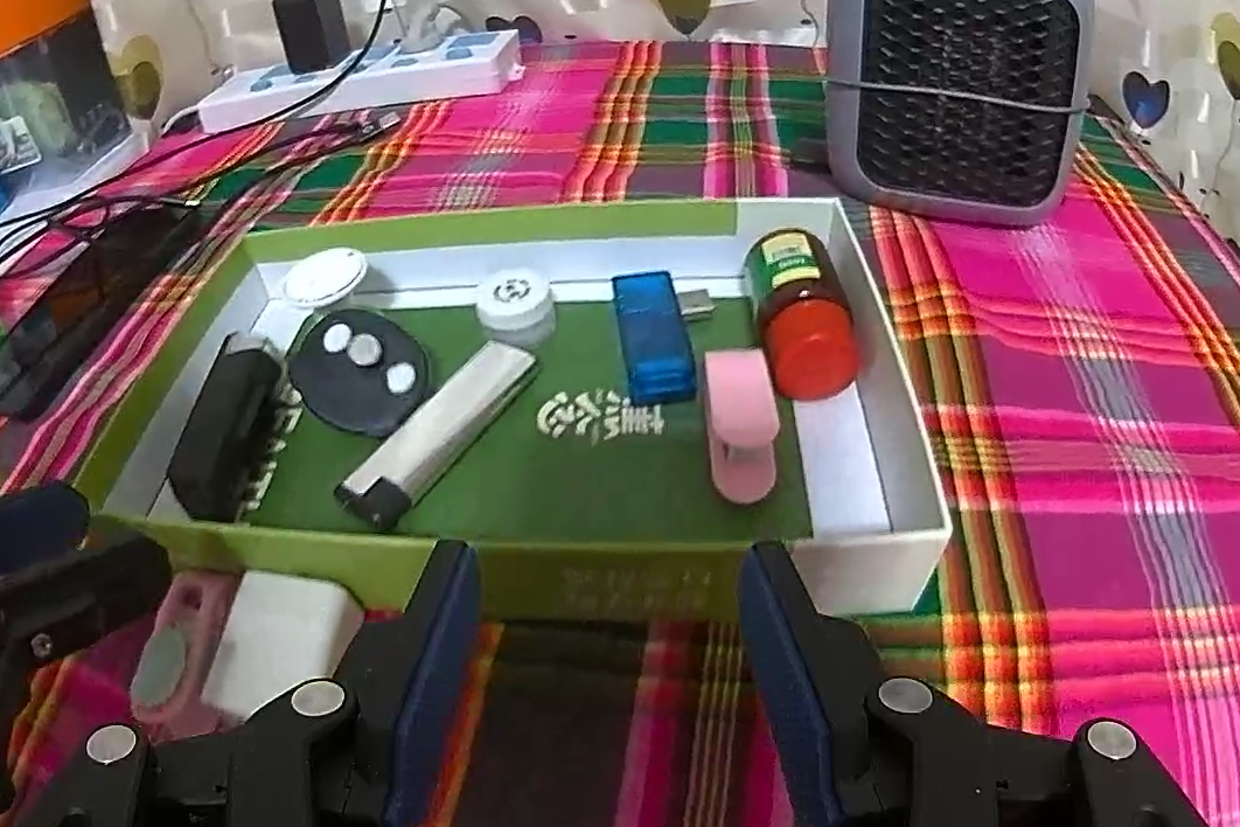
Q: Looking through the camera, how would the white lid at pixel (326, 277) have to move, left/right, up/down and forward/back, to end up at the red cap at pixel (813, 346)? Answer in centimeters. Round it. Count left and up and forward as positive. Return JSON.
A: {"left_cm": -16, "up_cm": -3, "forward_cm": -4}
Q: To get the pink case at pixel (740, 403) over to the white lid, would it have to go right or left in the image? Return JSON.
A: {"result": "left"}
Q: In the photo, is the grey fan heater further right or further left than the white lid? Return JSON.
A: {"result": "right"}
